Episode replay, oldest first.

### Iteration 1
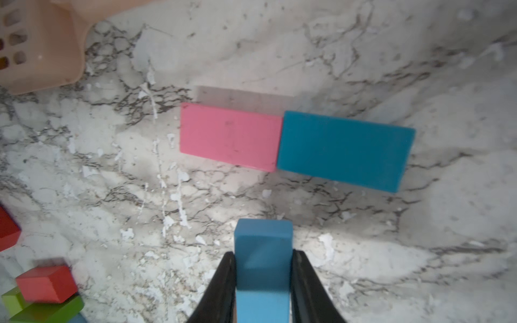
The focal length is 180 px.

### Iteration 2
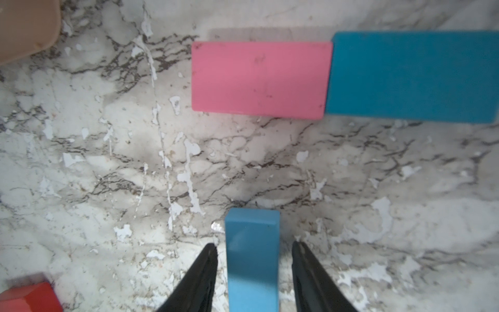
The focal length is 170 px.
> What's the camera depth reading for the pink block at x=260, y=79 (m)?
0.076

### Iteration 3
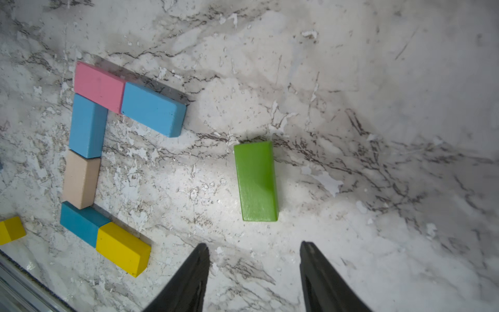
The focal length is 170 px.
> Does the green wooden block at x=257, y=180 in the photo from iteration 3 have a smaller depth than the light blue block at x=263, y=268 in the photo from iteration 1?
No
